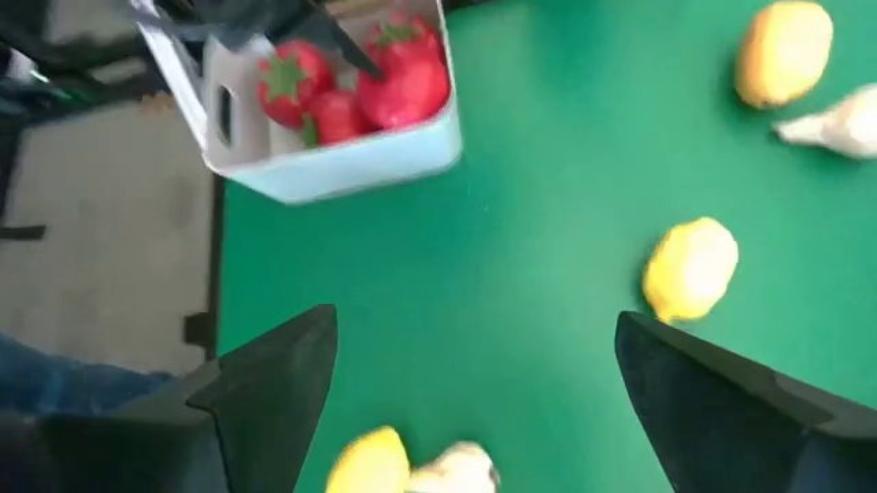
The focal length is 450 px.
Is the round red toy fruit @ (x=400, y=97) narrow enough to fit between fingers that open to 10 cm?
yes
Left or right: which way does the red tomato @ (x=296, y=76) travel to reach the yellow lemon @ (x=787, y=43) in this shot?
right
To reach the round red toy fruit @ (x=400, y=97), does the yellow lemon need to go left or right, judging by the image?
left
